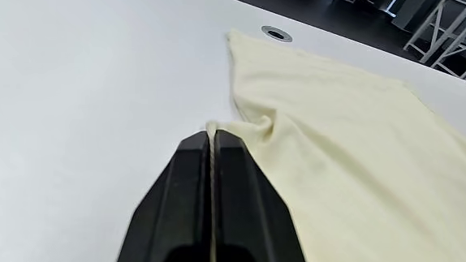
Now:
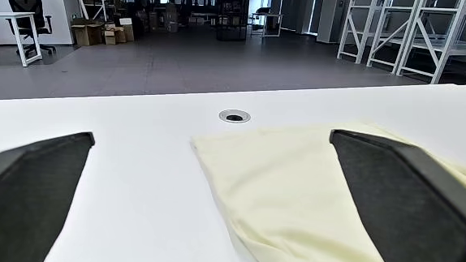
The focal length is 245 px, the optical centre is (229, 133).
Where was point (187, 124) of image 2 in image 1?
[228, 21]
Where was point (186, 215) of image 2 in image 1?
[201, 76]
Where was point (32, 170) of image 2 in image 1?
on the gripper
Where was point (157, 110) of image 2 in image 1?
out of view
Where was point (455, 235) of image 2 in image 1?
on the gripper
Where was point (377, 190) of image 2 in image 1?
on the gripper
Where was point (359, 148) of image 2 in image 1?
on the gripper
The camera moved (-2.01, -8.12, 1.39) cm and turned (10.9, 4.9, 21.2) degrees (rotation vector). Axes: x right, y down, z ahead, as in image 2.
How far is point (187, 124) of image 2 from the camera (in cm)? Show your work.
In image 1: (228, 21)
Lens distortion: small
Without the rotation = (228, 21) rotated by (-10.9, -4.9, -21.2) degrees = (178, 83)
Parallax in y = 83 - 124 = -41 px
Pixels from centre = 83 - 133 = -50 px
Depth = (focal length · move down - pixels from centre · move ahead) / parallax = (245 · (-8.12) - (-50) · 1.39) / (-41) = (-1989.4 - (-69.5)) / (-41) = -1919.9 / (-41) = 46.8 cm
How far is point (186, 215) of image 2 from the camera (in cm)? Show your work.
In image 1: (201, 76)
Lens distortion: small
Without the rotation = (201, 76) rotated by (-10.9, -4.9, -21.2) degrees = (170, 140)
Parallax in y = 140 - 215 = -75 px
Pixels from centre = 140 - 133 = 7 px
Depth = (focal length · move down - pixels from centre · move ahead) / parallax = (245 · (-8.12) - 7 · 1.39) / (-75) = (-1989.4 - 9.73) / (-75) = -1999.13 / (-75) = 26.7 cm
